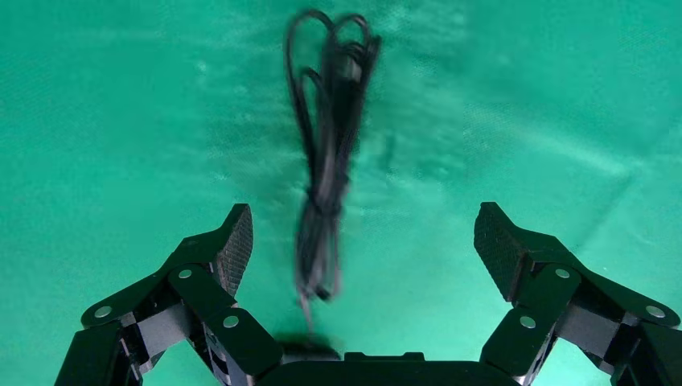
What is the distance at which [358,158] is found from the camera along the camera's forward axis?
0.574 feet

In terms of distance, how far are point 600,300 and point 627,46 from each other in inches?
5.60

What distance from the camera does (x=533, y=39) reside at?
16.0 cm

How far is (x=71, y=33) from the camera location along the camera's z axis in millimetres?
144

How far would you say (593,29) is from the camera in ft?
0.532

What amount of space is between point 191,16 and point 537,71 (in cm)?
15.9

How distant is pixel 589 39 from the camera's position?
164mm

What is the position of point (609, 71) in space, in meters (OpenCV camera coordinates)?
(0.132, -0.062, 0.172)

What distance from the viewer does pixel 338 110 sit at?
0.163 metres

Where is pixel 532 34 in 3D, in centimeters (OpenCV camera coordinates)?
(8.7, -7.5, 15.9)

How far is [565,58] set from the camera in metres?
0.166

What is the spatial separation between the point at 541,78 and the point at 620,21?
0.136ft

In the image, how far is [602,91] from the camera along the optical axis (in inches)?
6.90

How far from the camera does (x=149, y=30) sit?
147 mm

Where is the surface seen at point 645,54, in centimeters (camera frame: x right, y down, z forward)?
(14.8, -7.0, 17.0)
